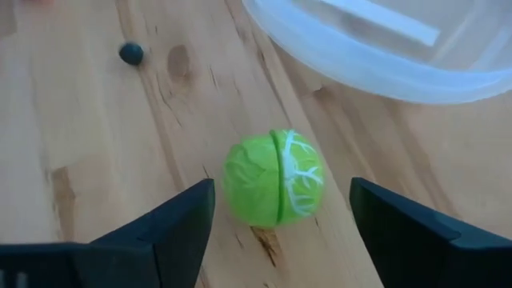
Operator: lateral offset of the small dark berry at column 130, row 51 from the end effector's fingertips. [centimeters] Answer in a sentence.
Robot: The side offset from the fingertips to the small dark berry at column 130, row 51 works out to 9.9 centimetres to the left.
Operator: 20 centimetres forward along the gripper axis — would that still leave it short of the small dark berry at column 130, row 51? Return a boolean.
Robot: False
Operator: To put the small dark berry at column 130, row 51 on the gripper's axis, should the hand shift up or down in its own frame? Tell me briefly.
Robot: You'd move up.
